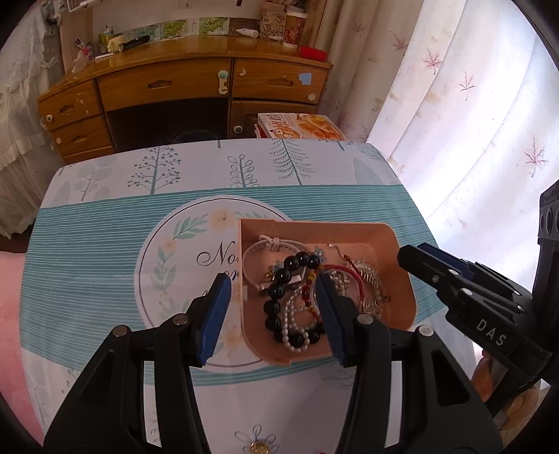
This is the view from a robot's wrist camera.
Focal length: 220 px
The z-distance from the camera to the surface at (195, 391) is 14 cm.
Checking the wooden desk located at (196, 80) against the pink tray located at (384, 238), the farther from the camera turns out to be the wooden desk.
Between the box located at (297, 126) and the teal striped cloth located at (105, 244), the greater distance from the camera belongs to the box.
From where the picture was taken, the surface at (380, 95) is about 49 cm away.
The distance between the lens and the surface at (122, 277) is 19 cm.
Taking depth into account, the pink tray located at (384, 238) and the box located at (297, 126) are 45 cm apart.
